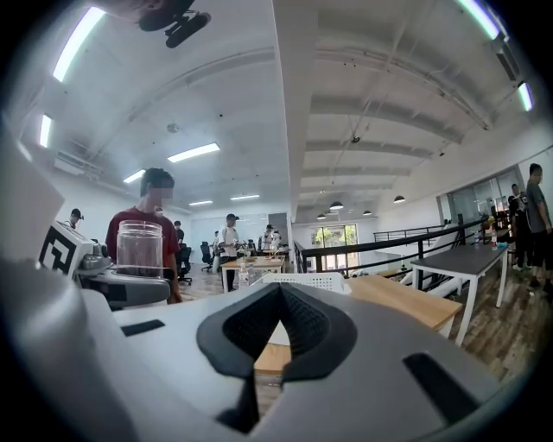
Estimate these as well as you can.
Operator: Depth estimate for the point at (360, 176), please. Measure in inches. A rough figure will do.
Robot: 196 in
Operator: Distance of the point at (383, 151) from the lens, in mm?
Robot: 3241 mm
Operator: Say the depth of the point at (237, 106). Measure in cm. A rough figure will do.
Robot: 203 cm
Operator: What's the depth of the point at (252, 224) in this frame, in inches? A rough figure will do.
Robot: 230 in
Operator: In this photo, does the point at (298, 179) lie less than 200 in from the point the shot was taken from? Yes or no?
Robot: yes
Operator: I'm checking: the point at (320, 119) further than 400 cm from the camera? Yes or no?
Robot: no
